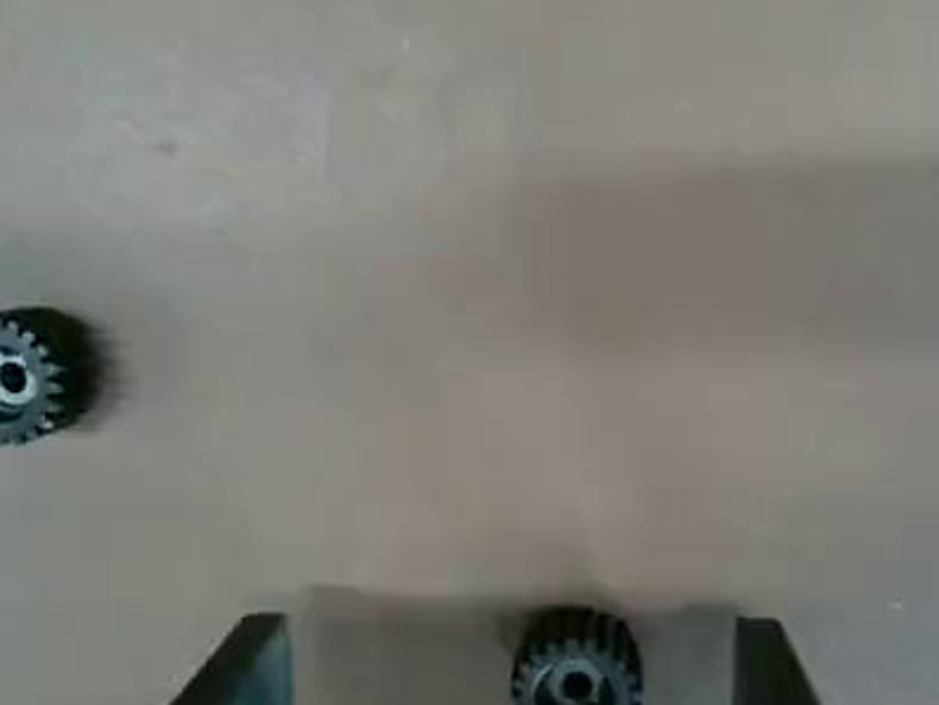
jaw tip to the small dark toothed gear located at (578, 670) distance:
12 mm
